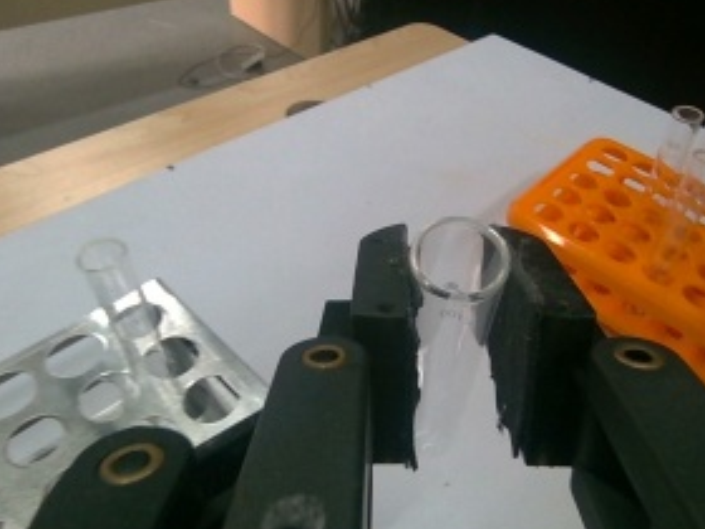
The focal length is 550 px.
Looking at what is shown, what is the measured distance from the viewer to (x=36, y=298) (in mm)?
312

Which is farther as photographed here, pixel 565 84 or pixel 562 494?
pixel 565 84

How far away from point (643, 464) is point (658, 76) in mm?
1177

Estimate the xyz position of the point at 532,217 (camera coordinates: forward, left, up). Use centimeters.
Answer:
(30.4, -10.3, 2.6)

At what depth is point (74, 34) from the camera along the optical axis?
206.4 centimetres

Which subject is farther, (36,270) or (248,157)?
(248,157)

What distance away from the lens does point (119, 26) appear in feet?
6.98

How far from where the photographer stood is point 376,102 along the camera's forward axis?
18.93 inches

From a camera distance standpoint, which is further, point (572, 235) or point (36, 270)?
point (36, 270)

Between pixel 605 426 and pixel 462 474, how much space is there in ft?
0.64

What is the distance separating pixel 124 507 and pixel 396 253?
0.06 meters

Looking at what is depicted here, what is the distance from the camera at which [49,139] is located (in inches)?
62.59

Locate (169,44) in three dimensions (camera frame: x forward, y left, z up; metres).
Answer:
(2.039, 0.661, 0.803)

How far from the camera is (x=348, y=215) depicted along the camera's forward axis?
37.2 cm

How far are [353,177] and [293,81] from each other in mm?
187

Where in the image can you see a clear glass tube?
(456,293)

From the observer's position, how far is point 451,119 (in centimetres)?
46.5

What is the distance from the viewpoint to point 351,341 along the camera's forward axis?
0.08 meters
